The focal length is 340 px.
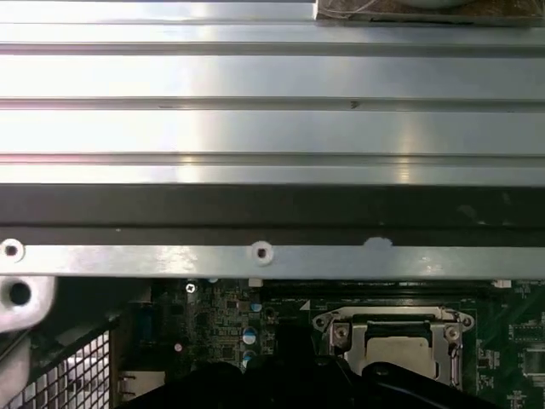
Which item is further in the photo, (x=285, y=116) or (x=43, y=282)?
(x=285, y=116)

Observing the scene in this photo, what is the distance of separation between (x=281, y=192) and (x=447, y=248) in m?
0.035

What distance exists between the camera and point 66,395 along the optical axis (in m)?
0.140

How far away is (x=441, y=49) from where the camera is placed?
0.243 metres

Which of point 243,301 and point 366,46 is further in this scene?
point 366,46

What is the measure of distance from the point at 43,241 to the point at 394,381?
97 mm

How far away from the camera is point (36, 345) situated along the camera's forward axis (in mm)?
86

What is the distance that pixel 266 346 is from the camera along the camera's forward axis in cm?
21.3

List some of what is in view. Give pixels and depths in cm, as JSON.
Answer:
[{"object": "cpu cover", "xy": [358, 342], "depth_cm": 20.8}]

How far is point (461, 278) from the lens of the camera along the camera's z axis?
68mm

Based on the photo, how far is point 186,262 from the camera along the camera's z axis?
2.63 inches

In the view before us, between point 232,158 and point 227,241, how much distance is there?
0.602 ft

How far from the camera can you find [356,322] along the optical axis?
210mm

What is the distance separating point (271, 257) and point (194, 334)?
17.0 centimetres

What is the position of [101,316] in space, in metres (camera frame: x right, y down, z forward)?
(-0.068, 0.044, 0.136)

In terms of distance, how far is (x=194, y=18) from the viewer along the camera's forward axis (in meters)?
0.242

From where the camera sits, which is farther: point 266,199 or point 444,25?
point 444,25

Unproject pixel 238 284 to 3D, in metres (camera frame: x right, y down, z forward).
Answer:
(-0.021, 0.048, 0.214)
